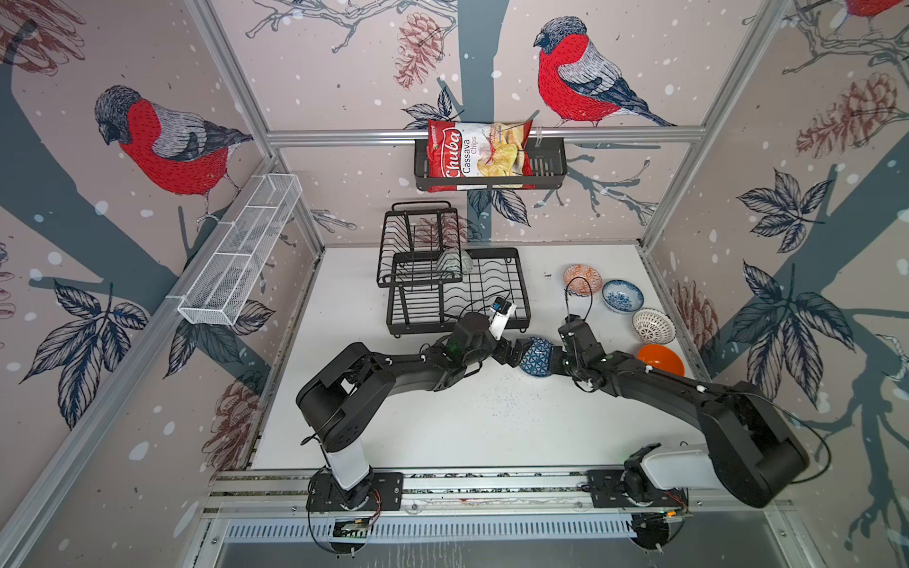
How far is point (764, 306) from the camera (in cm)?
78.4
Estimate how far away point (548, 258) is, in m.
1.22
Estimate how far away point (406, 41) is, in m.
0.82
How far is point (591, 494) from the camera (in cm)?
73.3
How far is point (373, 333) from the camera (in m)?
1.01
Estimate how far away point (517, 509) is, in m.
0.72
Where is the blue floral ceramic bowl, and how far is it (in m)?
(622, 295), 1.077 m
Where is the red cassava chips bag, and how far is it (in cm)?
(456, 150), 90.9 cm
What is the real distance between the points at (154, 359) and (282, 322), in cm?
50.6
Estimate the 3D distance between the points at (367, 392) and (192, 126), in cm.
70.4
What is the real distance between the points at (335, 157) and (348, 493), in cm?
87.5
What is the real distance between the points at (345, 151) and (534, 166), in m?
0.56
